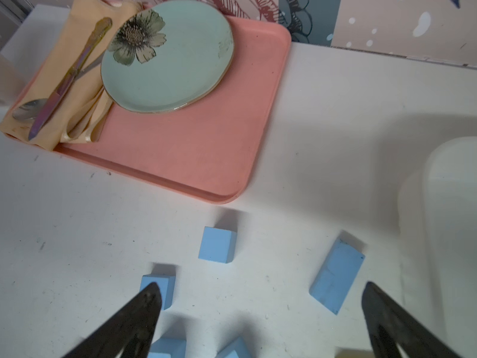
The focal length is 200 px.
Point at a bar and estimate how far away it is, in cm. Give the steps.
Pixel: (336, 273)
Endpoints: (322, 303), (352, 247)
Apparent span = √((352 − 322)² + (303 − 247)²) = 64 px
Physical span ≈ 5.9 cm
Distance = focal length × physical span ÷ apparent span = 200 × 5.9 ÷ 64 = 18.4 cm
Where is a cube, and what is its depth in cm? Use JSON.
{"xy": [217, 244], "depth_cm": 20.3}
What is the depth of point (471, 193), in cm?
22.2
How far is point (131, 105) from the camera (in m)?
0.272
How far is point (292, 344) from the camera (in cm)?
19.7
